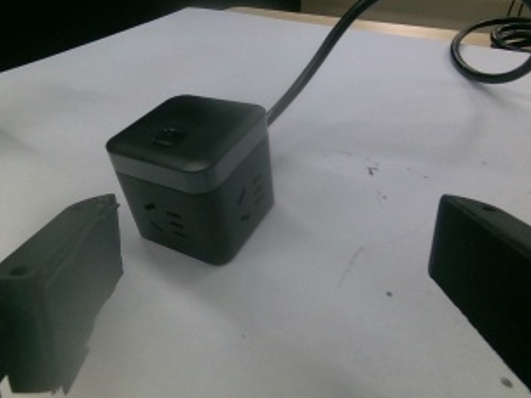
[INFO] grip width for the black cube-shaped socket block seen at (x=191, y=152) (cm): 7.1
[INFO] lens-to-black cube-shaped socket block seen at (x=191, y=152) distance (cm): 15.6
